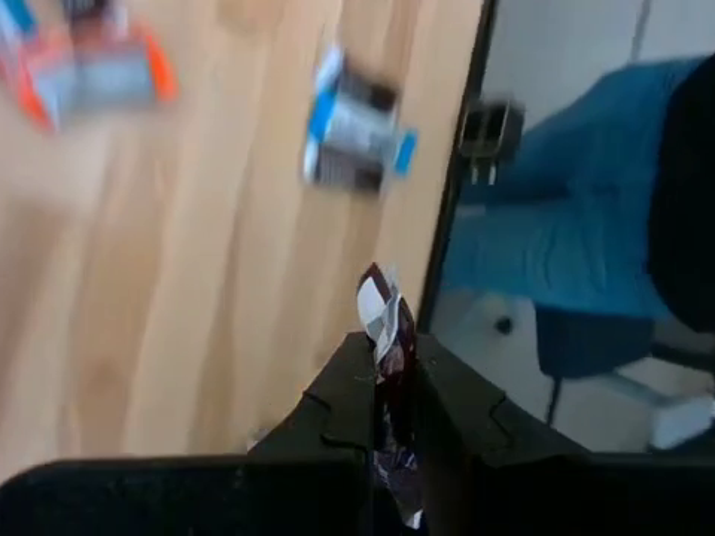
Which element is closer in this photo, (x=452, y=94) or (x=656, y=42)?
(x=452, y=94)

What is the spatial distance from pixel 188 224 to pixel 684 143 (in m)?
0.663

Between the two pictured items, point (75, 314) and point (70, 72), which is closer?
point (70, 72)

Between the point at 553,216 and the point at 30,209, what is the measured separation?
795mm

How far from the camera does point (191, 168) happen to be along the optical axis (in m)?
0.312

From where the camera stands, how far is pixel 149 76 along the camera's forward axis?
279 millimetres

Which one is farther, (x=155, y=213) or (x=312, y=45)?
(x=312, y=45)

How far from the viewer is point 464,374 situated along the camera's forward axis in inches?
3.34

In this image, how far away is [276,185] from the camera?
1.142ft

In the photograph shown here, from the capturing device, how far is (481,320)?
69.72 inches

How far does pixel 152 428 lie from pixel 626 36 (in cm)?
239.8

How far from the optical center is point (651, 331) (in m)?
1.314

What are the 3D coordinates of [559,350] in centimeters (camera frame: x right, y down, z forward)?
(47.1, 19.3, 113.2)

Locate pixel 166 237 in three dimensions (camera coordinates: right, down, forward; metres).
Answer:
(-0.123, -0.020, 0.308)

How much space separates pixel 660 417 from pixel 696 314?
20.51 inches

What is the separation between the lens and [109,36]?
27.0cm

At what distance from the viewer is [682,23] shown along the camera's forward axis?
2.266 meters

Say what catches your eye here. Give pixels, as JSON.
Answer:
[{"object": "small dark-wrapped candy", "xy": [383, 319]}]
